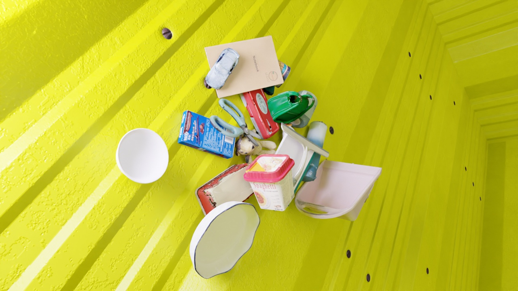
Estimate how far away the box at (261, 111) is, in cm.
113.1
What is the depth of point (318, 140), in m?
1.234
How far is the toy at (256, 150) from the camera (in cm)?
107.6
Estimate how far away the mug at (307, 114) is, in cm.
123.1
